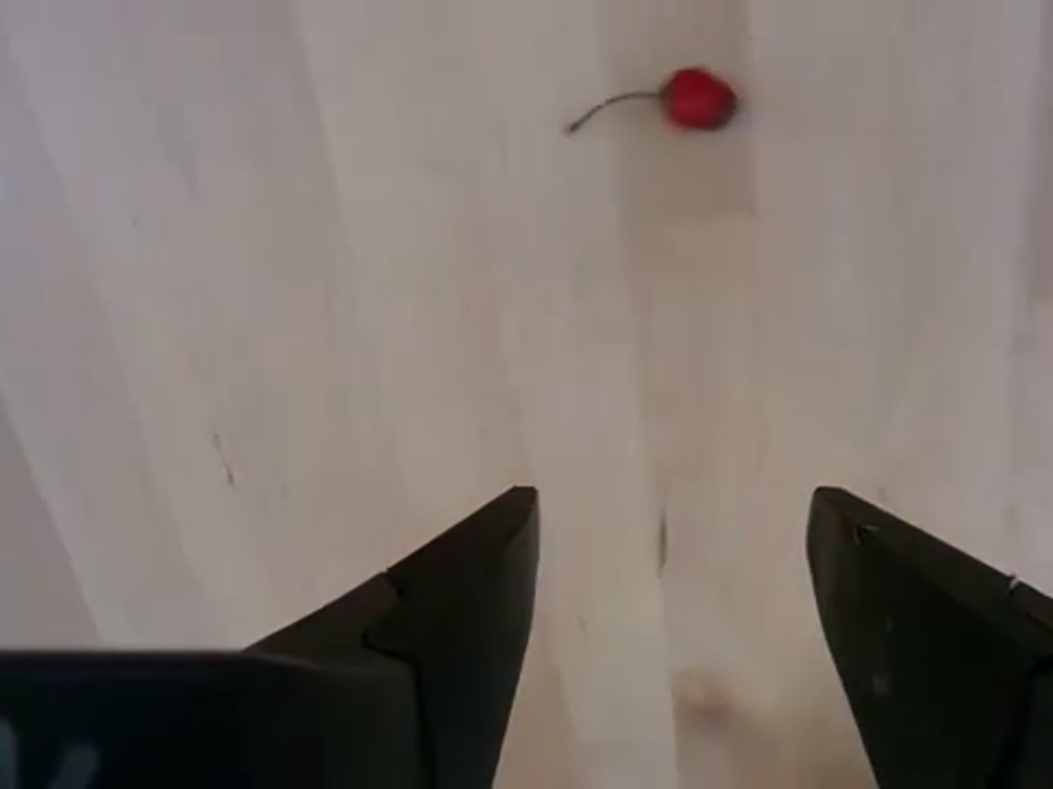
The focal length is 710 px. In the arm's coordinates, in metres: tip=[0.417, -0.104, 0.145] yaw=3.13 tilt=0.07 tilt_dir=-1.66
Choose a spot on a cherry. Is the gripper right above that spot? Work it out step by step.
Cherry: pixel (696, 97)
Where the gripper would land: (638, 339)
Gap right in the image ≈ 0.016 m
Gap up in the image ≈ 0.079 m
Image right, in the arm's axes = (cos(yaw), sin(yaw)) = (cos(3.13), sin(3.13)) = (-1.000, 0.012)
Image up, in the arm's axes = (-sin(yaw), cos(yaw)) = (-0.012, -1.000)
Move = gap right × image right + gap up × image up = 0.016 × (-1.000, 0.012) + 0.079 × (-0.012, -1.000) = (-0.017, -0.079) m
New position = tip + move = (0.417, -0.104) + (-0.017, -0.079) = (0.400, -0.183) m
Length of the move = √((-0.017)² + (-0.079)²) = 0.081 m
Lined up (within 0.02 m)? 0.081 ≥ 0.02, so no
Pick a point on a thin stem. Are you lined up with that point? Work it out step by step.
Thin stem: pixel (641, 95)
Where the gripper would land: (638, 339)
Gap right in the image ≈ 0.000 m
Gap up in the image ≈ 0.082 m
Image right, in the arm's axes = (cos(yaw), sin(yaw)) = (cos(3.13), sin(3.13)) = (-1.000, 0.012)
Image up, in the arm's axes = (-sin(yaw), cos(yaw)) = (-0.012, -1.000)
Move = gap right × image right + gap up × image up = 0.000 × (-1.000, 0.012) + 0.082 × (-0.012, -1.000) = (-0.001, -0.082) m
New position = tip + move = (0.417, -0.104) + (-0.001, -0.082) = (0.416, -0.186) m
Length of the move = √((-0.001)² + (-0.082)²) = 0.082 m
Lined up (within 0.02 m)? 0.082 ≥ 0.02, so no
